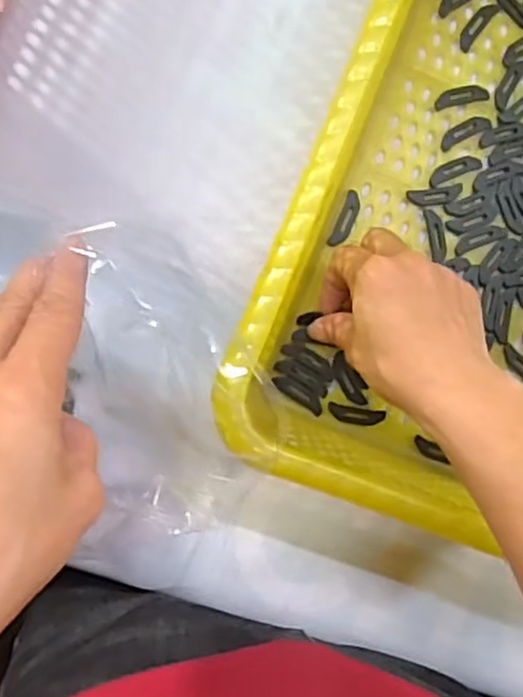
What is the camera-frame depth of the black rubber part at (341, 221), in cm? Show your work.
Opposite edges: (355, 191), (332, 247)
Physical span parallel to the image plane ≈ 3.7 cm
Apparent span = √((355 − 332)² + (247 − 191)²) = 61 px
Focal length ≈ 700 px
Depth = focal length × physical span ÷ apparent span = 700 × 3.7 ÷ 61 = 42.5 cm
